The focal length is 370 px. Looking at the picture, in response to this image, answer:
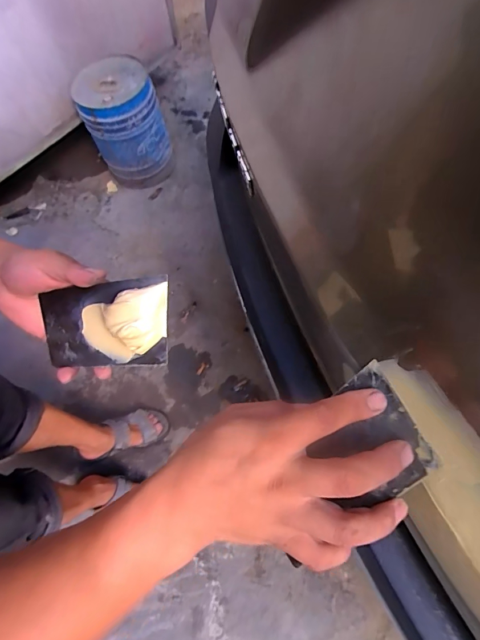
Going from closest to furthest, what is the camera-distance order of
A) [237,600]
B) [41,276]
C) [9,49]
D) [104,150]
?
[41,276], [237,600], [9,49], [104,150]

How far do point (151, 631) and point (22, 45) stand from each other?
162.2 cm

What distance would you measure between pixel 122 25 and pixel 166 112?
422mm

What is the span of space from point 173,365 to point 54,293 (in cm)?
84.1

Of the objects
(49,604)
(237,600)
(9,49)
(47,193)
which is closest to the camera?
(49,604)

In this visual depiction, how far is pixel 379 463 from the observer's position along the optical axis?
21.2 centimetres

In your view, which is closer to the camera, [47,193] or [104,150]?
[104,150]

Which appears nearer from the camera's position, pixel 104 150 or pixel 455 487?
pixel 455 487

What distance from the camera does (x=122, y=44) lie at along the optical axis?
1.188 meters

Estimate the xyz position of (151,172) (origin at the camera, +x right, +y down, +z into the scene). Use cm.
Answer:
(-33.2, -55.2, 137.6)

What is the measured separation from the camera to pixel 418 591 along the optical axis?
1.132 ft

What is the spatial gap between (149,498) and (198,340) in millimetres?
946

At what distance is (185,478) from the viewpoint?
23.2 cm

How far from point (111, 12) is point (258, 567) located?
1651mm

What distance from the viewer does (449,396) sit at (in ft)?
0.697

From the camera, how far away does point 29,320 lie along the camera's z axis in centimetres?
34.8

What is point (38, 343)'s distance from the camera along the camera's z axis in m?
1.168

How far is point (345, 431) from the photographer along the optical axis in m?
0.256

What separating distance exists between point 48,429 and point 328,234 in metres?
0.736

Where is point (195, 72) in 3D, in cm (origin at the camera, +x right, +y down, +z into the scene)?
(-18.8, -105.4, 156.4)

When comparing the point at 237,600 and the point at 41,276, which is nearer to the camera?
the point at 41,276

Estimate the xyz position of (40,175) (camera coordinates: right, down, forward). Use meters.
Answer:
(-0.791, -0.571, 1.459)

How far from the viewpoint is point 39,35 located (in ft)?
3.574
